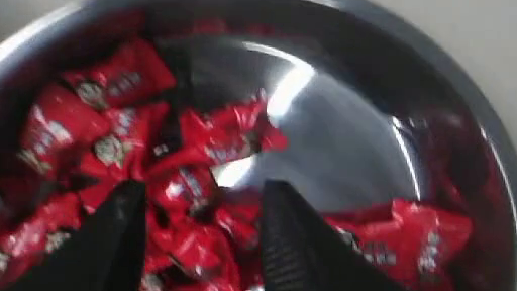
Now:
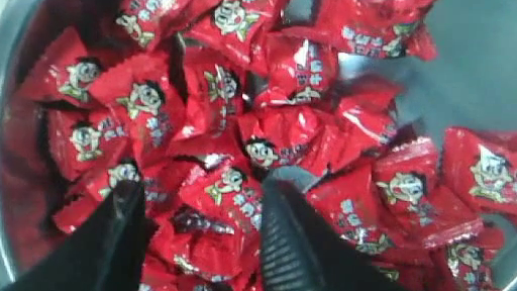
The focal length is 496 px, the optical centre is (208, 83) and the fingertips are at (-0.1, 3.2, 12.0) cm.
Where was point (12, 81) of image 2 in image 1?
out of view
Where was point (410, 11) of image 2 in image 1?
[249, 120]
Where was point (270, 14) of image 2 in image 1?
[142, 143]
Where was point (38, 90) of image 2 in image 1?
out of view
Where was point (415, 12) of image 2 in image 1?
[253, 120]
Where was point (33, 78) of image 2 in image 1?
out of view
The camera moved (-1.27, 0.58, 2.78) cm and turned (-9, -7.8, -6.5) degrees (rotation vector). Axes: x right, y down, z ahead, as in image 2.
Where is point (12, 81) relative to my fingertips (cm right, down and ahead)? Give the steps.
Same point in image 1: out of view, so can't triangulate
Depth: about 15.4 cm
Right of the camera = (x - centre x) * depth / focal length = (12 - 208) * 15.4 / 496 = -6.1 cm
Down from the camera = (y - centre y) * depth / focal length = (81 - 83) * 15.4 / 496 = -0.1 cm
Offset = (right, down, depth) - fingertips = (-6.1, -0.1, 15.4) - (-0.1, 3.2, 12.0) = (-6.0, -3.3, 3.4) cm
Between the fingers? no
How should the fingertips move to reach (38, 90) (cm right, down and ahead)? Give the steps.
Same point in image 1: out of view, so can't triangulate
Depth: about 15.9 cm
Right of the camera = (x - centre x) * depth / focal length = (38 - 208) * 15.9 / 496 = -5.4 cm
Down from the camera = (y - centre y) * depth / focal length = (90 - 83) * 15.9 / 496 = 0.2 cm
Offset = (right, down, depth) - fingertips = (-5.4, 0.2, 15.9) - (-0.1, 3.2, 12.0) = (-5.3, -3.0, 3.9) cm
Between the fingers? no
